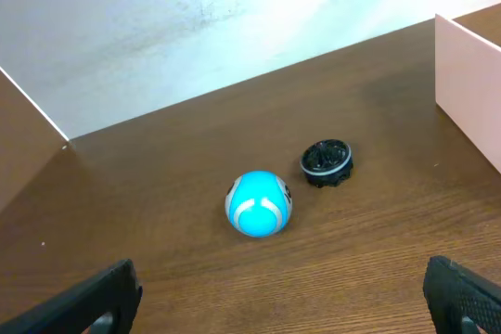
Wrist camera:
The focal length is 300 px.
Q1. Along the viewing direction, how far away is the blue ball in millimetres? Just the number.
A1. 250

